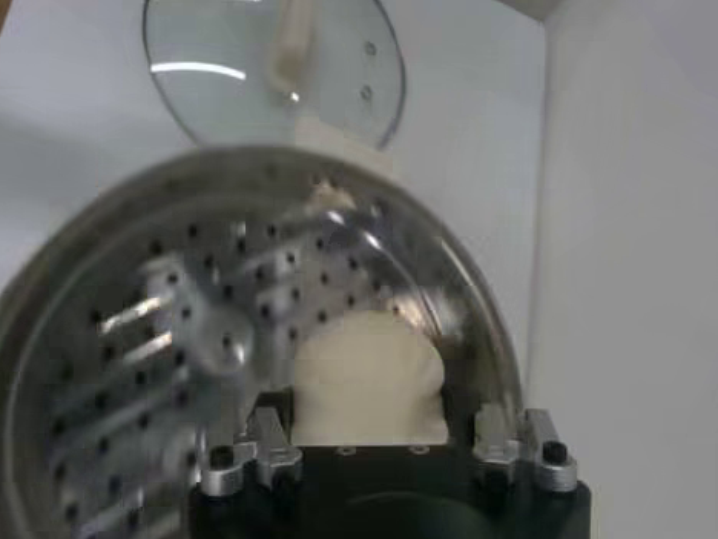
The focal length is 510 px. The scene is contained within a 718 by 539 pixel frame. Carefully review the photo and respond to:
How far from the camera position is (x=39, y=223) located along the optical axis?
43.0cm

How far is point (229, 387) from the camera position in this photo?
318 mm

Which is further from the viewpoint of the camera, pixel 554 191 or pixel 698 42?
pixel 554 191

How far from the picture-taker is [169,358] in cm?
30.8

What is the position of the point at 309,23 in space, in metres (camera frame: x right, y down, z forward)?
(-0.047, -0.231, 0.479)

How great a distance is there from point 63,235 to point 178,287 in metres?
0.091

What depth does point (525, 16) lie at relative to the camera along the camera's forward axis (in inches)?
27.79

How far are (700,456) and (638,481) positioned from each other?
0.061 m

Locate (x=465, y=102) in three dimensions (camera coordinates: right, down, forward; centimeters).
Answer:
(13.2, -20.7, 63.4)

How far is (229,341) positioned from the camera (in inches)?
12.76

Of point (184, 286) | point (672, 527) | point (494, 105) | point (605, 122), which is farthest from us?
point (494, 105)

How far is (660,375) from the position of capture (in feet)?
1.475

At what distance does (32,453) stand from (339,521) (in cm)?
22.1

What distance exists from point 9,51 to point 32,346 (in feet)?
1.074

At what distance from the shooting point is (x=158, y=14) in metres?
0.507

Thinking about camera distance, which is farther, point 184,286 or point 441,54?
point 441,54

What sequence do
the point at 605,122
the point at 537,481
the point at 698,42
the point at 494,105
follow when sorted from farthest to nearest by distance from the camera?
the point at 494,105 > the point at 605,122 > the point at 698,42 > the point at 537,481

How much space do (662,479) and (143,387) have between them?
41.9cm

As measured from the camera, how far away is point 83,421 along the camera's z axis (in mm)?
282

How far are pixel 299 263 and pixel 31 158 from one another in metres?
0.278

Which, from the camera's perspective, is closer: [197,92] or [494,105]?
[197,92]

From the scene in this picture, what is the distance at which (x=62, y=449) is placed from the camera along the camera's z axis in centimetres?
27.5

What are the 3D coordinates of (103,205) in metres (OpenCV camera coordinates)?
(-0.124, -0.031, 0.242)
